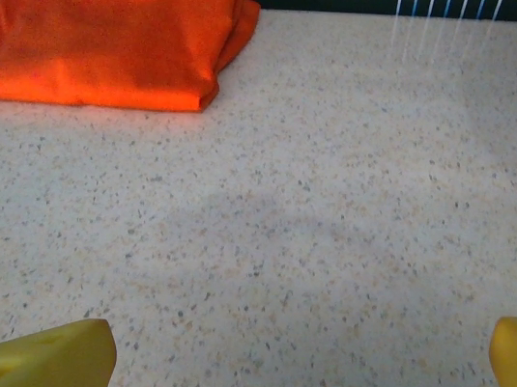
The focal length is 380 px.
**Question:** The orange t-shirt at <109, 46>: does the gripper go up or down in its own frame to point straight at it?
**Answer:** up

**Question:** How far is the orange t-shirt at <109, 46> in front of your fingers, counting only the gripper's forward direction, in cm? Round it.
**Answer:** 27

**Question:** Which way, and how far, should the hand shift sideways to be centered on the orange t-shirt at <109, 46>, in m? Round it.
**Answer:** left 0.16

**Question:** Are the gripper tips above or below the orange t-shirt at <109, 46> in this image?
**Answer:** below

